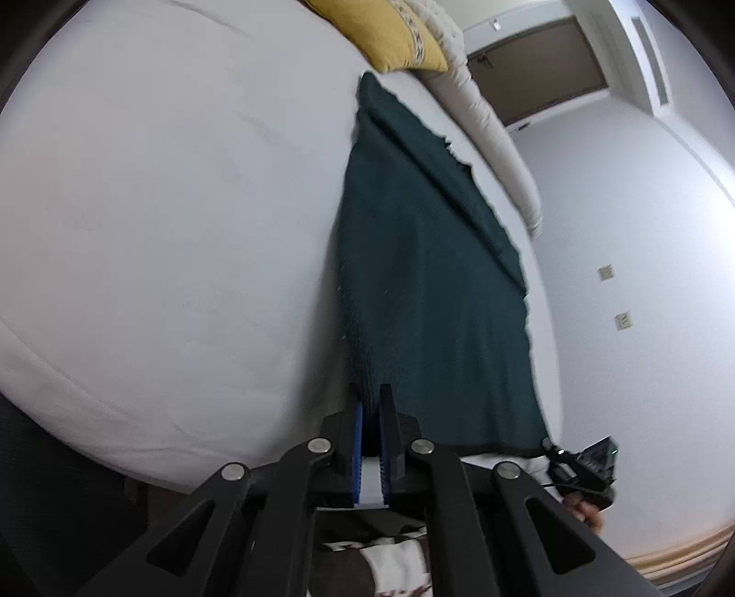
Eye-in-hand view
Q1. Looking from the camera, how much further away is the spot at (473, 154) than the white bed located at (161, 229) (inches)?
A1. 24.8 in

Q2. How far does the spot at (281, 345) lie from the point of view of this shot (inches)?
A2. 5.4 in

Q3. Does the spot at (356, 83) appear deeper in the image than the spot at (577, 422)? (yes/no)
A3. No

